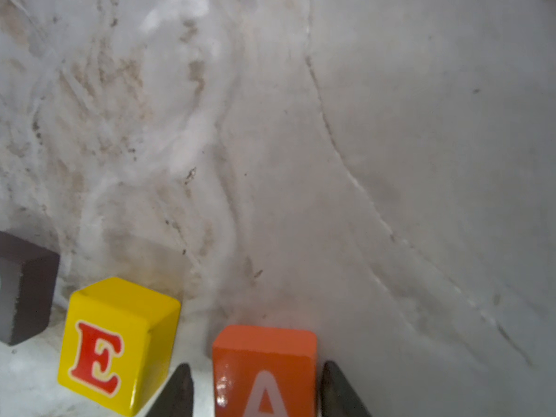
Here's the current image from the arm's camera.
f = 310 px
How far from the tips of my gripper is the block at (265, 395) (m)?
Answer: approximately 0.009 metres
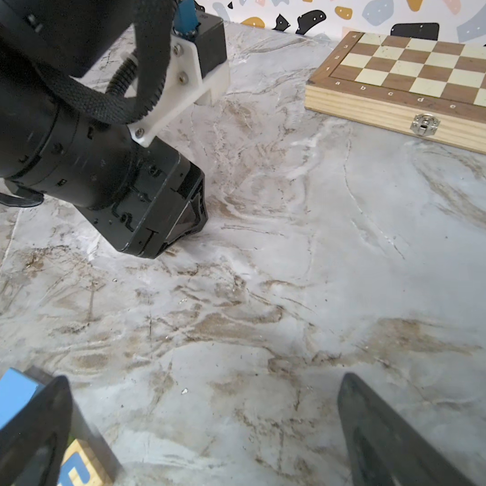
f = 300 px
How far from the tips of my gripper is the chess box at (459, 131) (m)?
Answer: approximately 0.307 metres
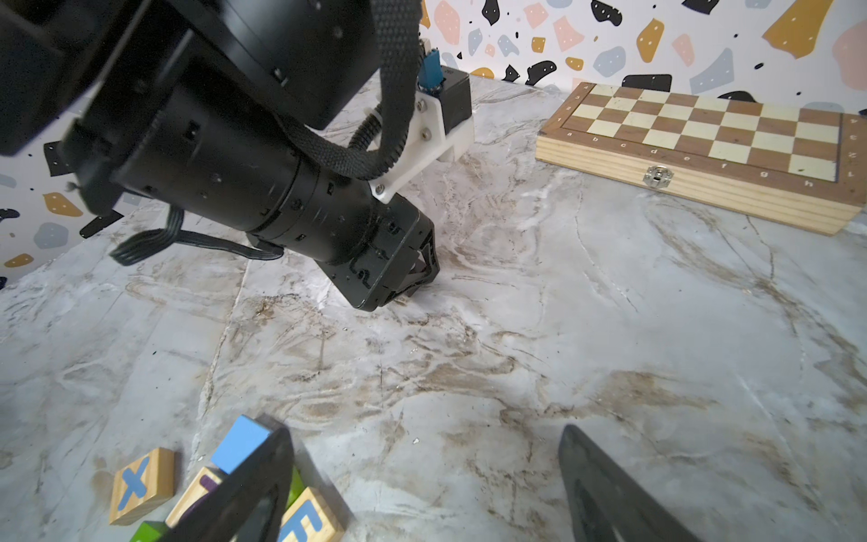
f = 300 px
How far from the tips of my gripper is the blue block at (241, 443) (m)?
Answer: approximately 0.171 metres
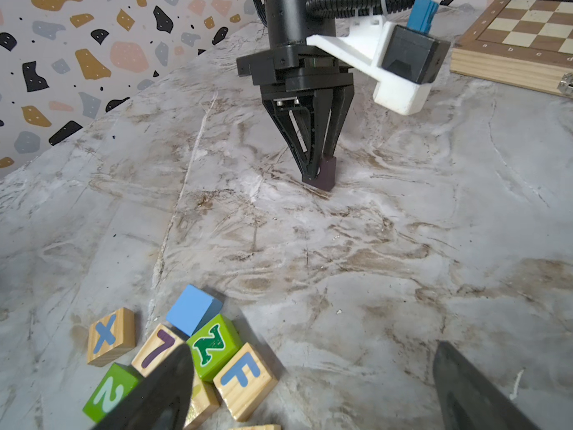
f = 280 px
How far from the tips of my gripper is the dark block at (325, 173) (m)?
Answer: approximately 0.185 metres
